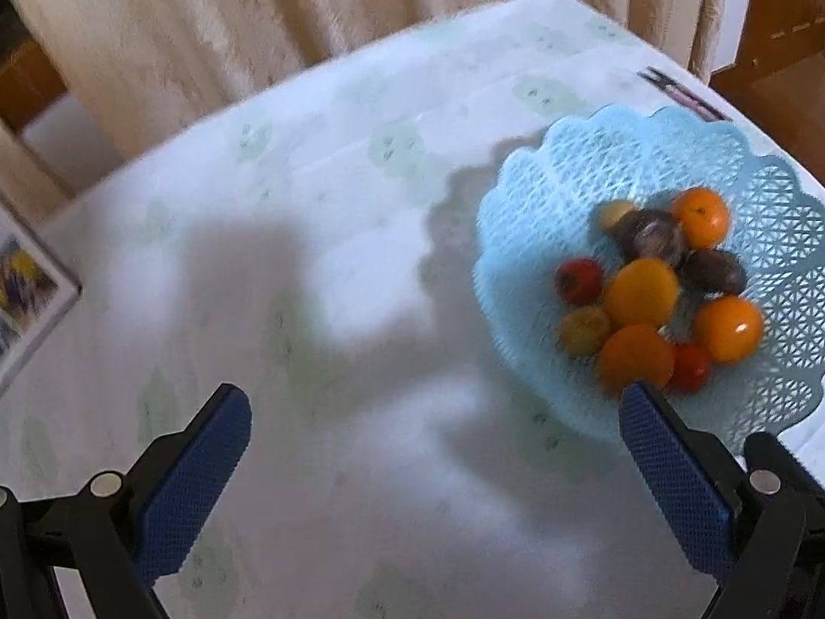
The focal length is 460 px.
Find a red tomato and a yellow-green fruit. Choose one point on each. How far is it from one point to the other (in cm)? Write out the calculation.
Red tomato: at (691, 363), depth ≈ 20.4 cm
Yellow-green fruit: at (587, 329), depth ≈ 22.1 cm
Offset in the image plane ≈ 5.7 cm
Depth offset = 22.1 - 20.4 = 1.7 cm
Straight-line distance = √(offset in the image plane² + depth offset²) = √(5.7² + 1.7²) = 5.9 cm
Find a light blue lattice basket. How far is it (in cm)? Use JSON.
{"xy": [537, 217], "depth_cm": 27.0}
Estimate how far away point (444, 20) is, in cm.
45.3
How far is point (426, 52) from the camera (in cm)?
42.8
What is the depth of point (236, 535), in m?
0.21
